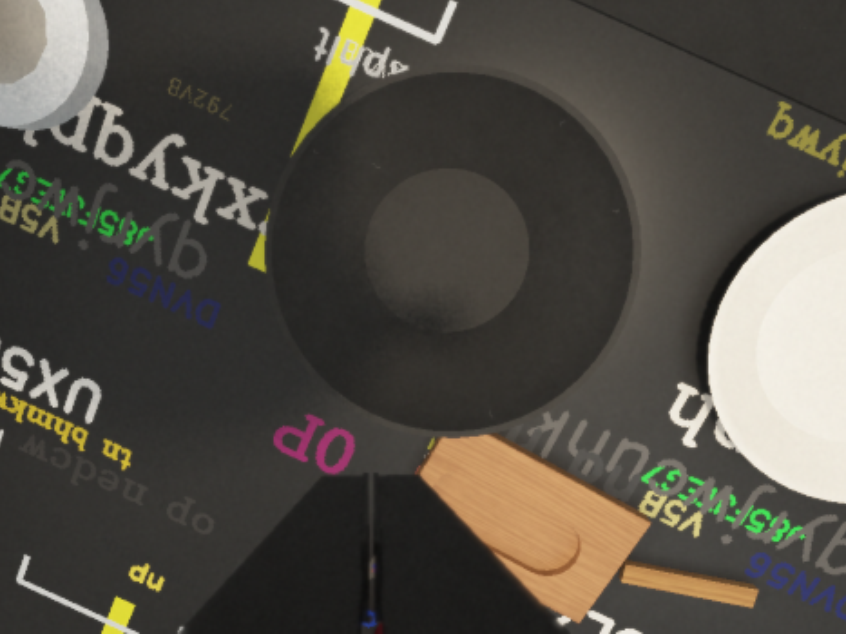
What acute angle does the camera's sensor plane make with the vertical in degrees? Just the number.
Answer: 79
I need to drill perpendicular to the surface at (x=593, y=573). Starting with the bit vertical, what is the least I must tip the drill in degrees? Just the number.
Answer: 0
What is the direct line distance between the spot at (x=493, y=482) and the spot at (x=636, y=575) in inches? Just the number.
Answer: 3.6
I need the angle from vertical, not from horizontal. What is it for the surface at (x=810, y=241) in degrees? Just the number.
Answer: 67
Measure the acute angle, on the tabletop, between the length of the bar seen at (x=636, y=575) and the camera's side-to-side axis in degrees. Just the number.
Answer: 10
